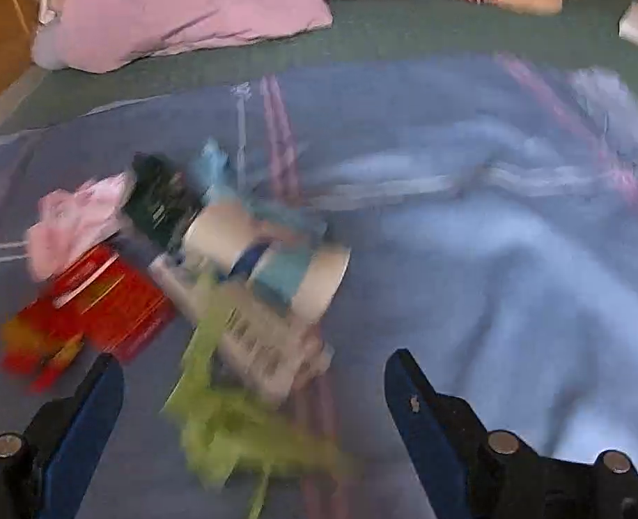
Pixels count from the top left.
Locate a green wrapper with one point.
(x=237, y=428)
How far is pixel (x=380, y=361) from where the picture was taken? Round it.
Roughly 25cm
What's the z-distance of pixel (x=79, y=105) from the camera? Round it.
Roughly 56cm
